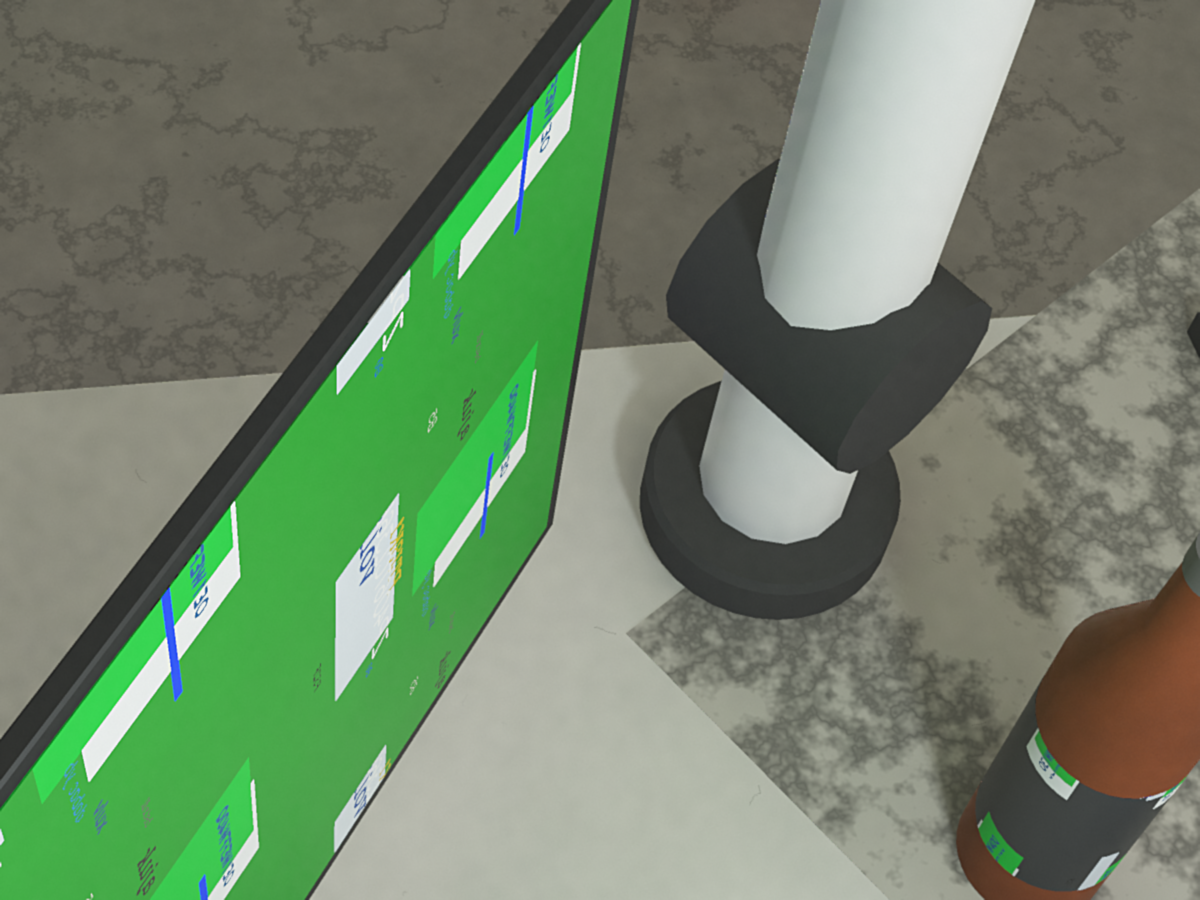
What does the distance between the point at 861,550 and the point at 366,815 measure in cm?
29.2

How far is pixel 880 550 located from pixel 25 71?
1.570 meters

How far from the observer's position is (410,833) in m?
1.089

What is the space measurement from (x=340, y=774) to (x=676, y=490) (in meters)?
0.355

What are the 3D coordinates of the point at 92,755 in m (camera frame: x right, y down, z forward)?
(-0.134, 0.081, 0.585)

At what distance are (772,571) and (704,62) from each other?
1496 mm

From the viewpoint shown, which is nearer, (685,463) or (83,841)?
(83,841)

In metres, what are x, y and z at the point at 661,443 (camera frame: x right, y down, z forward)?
(0.033, -0.003, 1.186)

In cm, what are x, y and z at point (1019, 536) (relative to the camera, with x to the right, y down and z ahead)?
(23.1, 4.8, 121.9)

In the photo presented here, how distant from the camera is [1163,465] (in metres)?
1.255

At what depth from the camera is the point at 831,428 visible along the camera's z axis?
3.321ft

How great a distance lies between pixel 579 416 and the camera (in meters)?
1.233

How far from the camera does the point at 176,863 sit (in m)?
0.707

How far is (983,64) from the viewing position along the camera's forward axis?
86.0cm

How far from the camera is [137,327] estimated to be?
2.275m

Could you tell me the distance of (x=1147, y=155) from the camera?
8.361 ft

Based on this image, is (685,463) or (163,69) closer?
(685,463)

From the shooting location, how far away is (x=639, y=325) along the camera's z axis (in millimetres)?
2343

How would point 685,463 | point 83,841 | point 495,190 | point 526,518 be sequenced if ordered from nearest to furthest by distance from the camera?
point 83,841, point 495,190, point 526,518, point 685,463

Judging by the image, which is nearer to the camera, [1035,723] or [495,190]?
[495,190]

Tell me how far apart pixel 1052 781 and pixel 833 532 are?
22.1 centimetres

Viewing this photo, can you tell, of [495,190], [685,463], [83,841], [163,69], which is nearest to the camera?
[83,841]

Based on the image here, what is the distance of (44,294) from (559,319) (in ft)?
5.076
